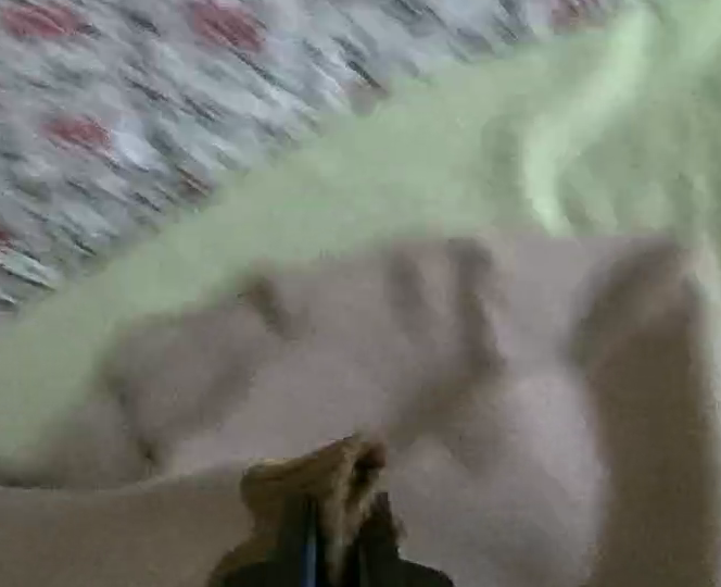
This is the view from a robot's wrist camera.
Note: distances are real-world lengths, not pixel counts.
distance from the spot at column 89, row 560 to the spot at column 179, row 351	5.9 inches
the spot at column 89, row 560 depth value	10.8 inches
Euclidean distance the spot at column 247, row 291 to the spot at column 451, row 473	7.4 inches
